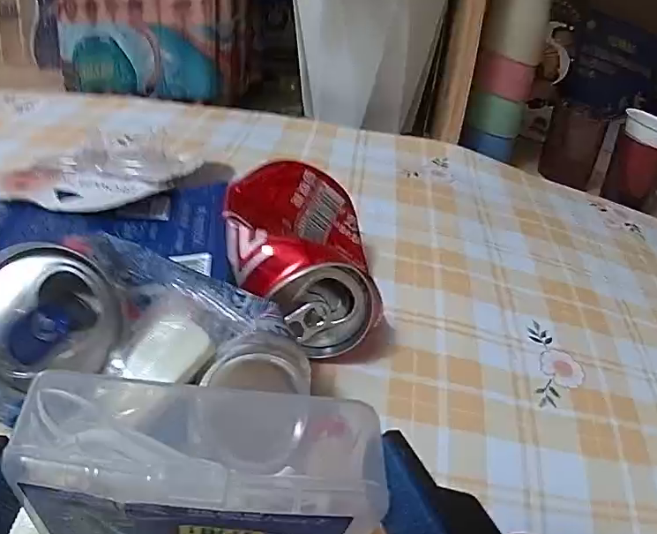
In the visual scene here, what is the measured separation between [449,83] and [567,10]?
0.269 m

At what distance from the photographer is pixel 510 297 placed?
333 mm

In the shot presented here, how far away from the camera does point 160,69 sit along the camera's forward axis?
1.715 ft

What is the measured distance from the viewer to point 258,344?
0.187m

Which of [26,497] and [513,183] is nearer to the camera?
[26,497]

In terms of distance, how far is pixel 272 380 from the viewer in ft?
0.620

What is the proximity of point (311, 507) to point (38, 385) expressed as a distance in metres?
0.064

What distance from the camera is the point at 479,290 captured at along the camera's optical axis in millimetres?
331

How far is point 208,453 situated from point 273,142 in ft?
1.291

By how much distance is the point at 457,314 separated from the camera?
308 millimetres

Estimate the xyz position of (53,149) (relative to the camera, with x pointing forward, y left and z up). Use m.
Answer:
(0.402, 0.223, 0.102)

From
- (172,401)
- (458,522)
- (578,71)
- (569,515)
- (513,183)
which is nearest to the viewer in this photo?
(458,522)

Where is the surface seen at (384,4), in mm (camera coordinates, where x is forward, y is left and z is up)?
(469, -63, 243)

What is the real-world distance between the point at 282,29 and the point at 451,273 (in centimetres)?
48.8

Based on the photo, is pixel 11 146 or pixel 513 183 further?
pixel 513 183

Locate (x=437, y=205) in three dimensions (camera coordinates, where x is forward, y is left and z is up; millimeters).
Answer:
(417, -86, 48)

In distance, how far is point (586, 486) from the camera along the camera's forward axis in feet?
0.723

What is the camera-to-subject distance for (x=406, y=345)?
0.278 meters

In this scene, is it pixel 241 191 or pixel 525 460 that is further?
pixel 241 191

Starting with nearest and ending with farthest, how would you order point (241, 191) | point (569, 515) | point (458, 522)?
point (458, 522), point (569, 515), point (241, 191)

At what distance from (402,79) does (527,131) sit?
24.4cm

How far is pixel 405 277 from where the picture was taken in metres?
0.328

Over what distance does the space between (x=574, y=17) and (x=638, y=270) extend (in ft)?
1.263
